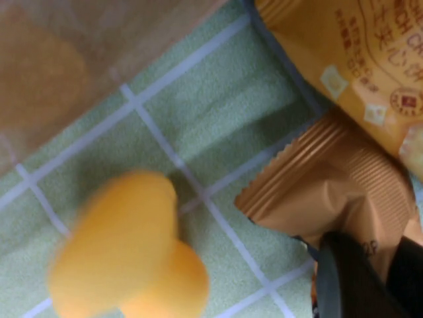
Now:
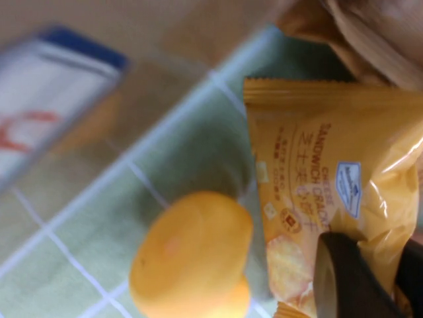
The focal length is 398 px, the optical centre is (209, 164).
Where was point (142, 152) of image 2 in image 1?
[170, 81]
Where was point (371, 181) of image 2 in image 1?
out of view
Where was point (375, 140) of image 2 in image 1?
out of view
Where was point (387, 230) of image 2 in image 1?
out of view
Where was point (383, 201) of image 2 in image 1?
out of view
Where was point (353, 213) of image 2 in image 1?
out of view
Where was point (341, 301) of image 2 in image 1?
on the gripper
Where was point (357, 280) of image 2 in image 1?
on the gripper
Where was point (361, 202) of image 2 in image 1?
out of view
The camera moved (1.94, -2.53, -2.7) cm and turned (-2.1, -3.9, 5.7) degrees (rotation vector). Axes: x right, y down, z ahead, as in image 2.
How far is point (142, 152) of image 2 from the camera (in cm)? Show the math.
Match in image 1: (170, 81)
Lens distortion: small
Without the rotation = (170, 81) rotated by (2.1, 3.9, -5.7) degrees = (188, 69)
Disparity in y = 69 - 152 = -83 px
Pixels from centre = 69 - 164 = -95 px
Depth = (focal length × move down - pixels from centre × move ahead) / disparity = (398 × (-2.53) - (-95) × (-2.7)) / (-83) = (-1006.94 - 256.5) / (-83) = -1263.44 / (-83) = 15.2 cm
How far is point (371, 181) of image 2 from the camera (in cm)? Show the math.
Match in image 1: out of view, so can't triangulate
Estimated depth ≈ 9.2 cm
